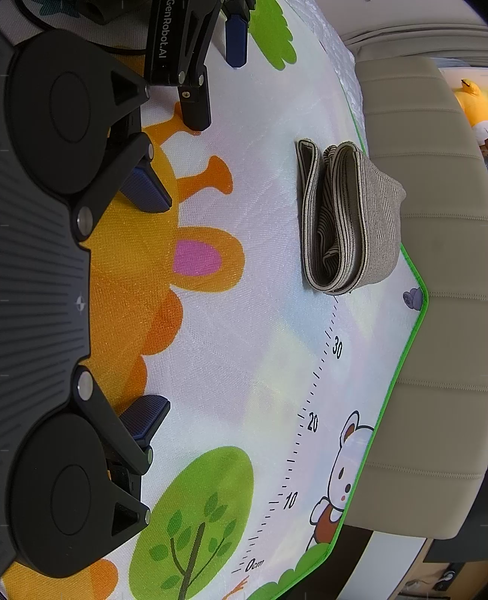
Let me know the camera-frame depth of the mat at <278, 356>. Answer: 22.8 cm
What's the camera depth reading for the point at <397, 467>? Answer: 45.4 cm
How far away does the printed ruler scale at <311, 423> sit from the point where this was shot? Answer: 30.0 cm
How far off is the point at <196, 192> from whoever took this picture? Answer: 15.7 cm
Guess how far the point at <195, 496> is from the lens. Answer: 17.1 cm
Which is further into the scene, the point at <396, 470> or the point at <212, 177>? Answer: the point at <396, 470>
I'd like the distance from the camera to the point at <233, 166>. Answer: 18.0 cm
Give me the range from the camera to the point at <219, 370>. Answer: 17.7 cm
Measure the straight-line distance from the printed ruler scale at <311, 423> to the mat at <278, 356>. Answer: 13.1 cm
